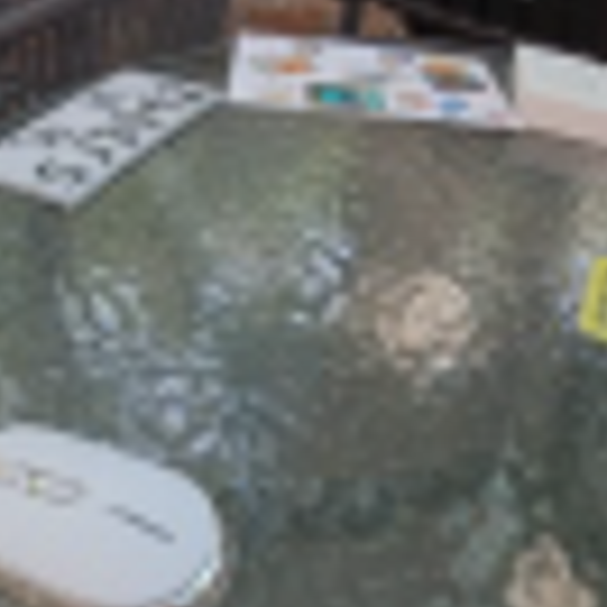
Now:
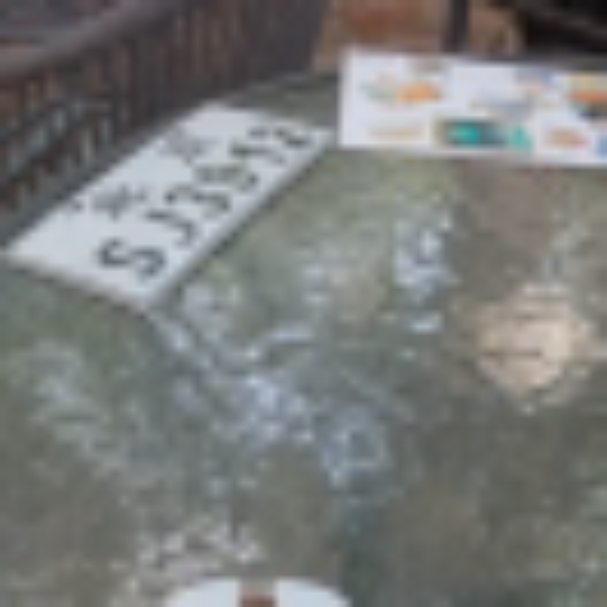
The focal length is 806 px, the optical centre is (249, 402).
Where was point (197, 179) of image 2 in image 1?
[112, 120]
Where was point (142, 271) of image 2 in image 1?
[68, 184]
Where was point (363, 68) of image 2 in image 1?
[251, 47]
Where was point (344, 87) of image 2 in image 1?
[234, 60]
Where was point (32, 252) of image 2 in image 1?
out of view
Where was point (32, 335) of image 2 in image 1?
out of view
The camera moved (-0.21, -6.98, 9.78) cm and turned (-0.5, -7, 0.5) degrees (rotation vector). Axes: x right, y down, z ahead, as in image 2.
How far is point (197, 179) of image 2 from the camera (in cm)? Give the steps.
In image 1: (112, 120)
Lens distortion: too large to triangulate
Estimated depth ≈ 39.9 cm
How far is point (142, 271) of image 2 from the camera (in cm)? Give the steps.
In image 1: (68, 184)
Lens distortion: too large to triangulate
Estimated depth ≈ 34.6 cm
